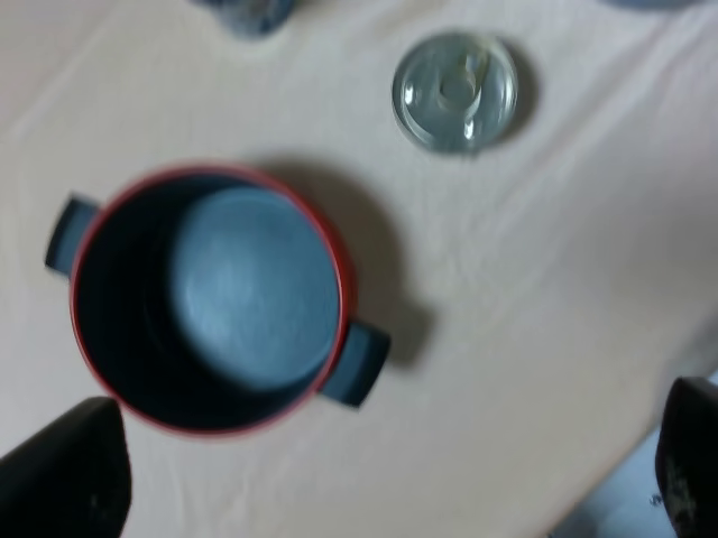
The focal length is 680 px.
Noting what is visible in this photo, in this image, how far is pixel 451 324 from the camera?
400mm

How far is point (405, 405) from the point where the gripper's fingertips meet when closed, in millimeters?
287

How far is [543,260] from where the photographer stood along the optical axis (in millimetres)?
392

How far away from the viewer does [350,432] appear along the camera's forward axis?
411 millimetres

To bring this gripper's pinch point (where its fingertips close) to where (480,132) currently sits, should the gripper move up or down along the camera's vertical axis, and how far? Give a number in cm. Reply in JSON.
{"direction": "up", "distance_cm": 10.4}

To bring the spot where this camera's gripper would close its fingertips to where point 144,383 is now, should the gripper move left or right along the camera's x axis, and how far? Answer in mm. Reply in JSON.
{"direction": "left", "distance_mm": 125}

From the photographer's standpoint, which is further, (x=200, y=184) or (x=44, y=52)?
(x=44, y=52)

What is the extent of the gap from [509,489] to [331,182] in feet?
0.69

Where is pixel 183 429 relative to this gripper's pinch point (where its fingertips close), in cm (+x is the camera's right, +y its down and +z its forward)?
(-9.7, 5.1, 22.8)

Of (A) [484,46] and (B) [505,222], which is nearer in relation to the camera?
(A) [484,46]

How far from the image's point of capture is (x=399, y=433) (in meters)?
0.41

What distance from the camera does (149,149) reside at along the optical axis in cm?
41.7

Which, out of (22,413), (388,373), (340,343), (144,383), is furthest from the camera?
(22,413)

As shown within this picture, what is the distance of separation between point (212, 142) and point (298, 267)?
92mm

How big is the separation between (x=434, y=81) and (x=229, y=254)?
0.517 feet

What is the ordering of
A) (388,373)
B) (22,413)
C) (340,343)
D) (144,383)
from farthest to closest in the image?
1. (22,413)
2. (388,373)
3. (144,383)
4. (340,343)

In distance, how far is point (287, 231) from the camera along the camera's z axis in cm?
40.4

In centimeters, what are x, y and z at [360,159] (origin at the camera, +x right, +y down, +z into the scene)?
(-0.3, -6.7, 40.1)

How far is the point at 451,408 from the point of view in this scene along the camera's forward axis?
0.40 metres

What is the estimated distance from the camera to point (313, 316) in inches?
15.89

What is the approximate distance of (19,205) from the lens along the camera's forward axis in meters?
0.43

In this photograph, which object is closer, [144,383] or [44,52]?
[144,383]

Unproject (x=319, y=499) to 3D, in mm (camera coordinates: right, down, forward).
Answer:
(-28, 138, 416)

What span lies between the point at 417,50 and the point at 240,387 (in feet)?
0.72

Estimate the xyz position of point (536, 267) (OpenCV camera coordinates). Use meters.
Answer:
(0.099, -0.003, 0.392)

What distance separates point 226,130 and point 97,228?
0.332ft

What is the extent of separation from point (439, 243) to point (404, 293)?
1.40 inches
